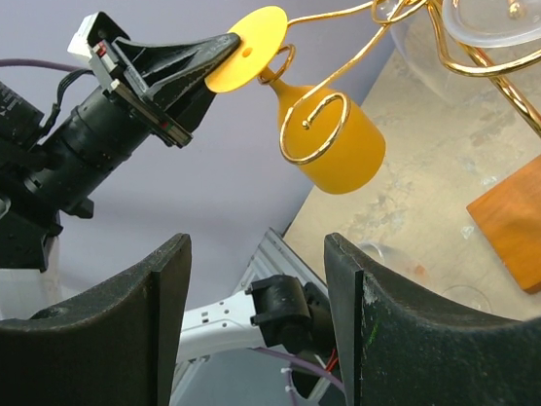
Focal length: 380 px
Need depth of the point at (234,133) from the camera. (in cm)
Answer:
73.8 cm
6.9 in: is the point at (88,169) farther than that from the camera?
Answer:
yes
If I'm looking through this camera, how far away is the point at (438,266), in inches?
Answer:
19.3 in
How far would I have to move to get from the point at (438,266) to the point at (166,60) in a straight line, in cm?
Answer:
40.1 cm
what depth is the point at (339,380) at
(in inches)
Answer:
20.9 in
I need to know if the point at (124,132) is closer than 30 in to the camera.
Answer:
yes
